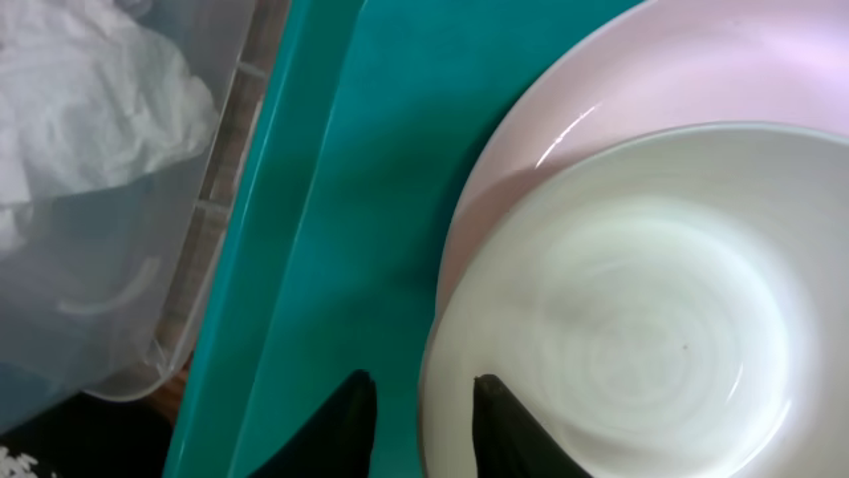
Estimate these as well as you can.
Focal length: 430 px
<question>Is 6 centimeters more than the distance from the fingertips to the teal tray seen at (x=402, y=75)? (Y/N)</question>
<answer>N</answer>
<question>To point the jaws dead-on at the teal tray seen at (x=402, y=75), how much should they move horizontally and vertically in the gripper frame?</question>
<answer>0.7 centimeters to the left; 5.9 centimeters up</answer>
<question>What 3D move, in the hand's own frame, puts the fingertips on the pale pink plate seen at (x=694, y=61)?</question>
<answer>7.4 centimeters to the right; 6.5 centimeters up; 5.5 centimeters forward</answer>
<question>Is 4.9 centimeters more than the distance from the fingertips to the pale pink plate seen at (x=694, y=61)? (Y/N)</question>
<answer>N</answer>
